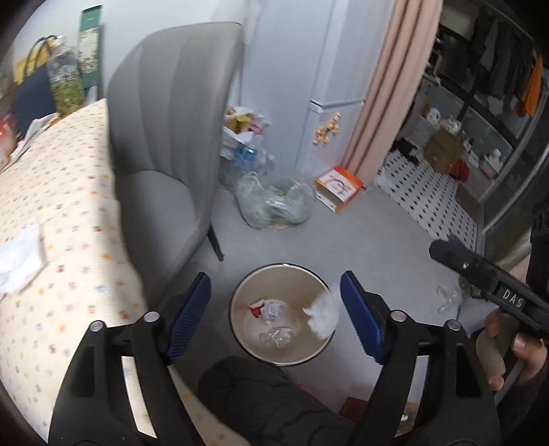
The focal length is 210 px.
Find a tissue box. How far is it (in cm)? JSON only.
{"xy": [338, 186], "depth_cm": 116.6}
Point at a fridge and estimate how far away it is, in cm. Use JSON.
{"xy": [309, 64], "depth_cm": 64.9}
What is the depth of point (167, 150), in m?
0.55
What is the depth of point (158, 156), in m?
0.57
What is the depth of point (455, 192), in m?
1.65
